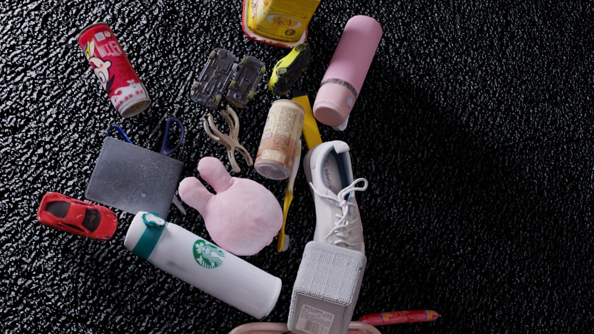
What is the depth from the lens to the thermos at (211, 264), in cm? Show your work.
Edge pixels: (128, 227), (276, 303)
Real span parallel to the image plane ≈ 23.1 cm
Apparent span = sqrt((276 - 128)^2 + (303 - 227)^2) = 166 px
Focal length ≈ 510 px
Depth = focal length * real span / apparent span = 510 * 23.1 / 166 = 71.0 cm
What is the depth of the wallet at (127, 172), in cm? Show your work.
Edge pixels: (94, 168), (174, 195)
Real span parallel to the image plane ≈ 12.2 cm
Apparent span = sqrt((174 - 94)^2 + (195 - 168)^2) = 84 px
Depth = focal length * real span / apparent span = 510 * 12.2 / 84 = 74.1 cm
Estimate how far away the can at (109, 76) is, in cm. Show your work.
Edge pixels: (88, 25), (138, 114)
Real span parallel to the image plane ≈ 14.9 cm
Apparent span = sqrt((138 - 88)^2 + (114 - 25)^2) = 102 px
Depth = focal length * real span / apparent span = 510 * 14.9 / 102 = 74.5 cm
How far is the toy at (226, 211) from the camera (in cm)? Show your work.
Edge pixels: (197, 164), (276, 235)
Real span parallel to the image plane ≈ 15.7 cm
Apparent span = sqrt((276 - 197)^2 + (235 - 164)^2) = 106 px
Depth = focal length * real span / apparent span = 510 * 15.7 / 106 = 75.5 cm
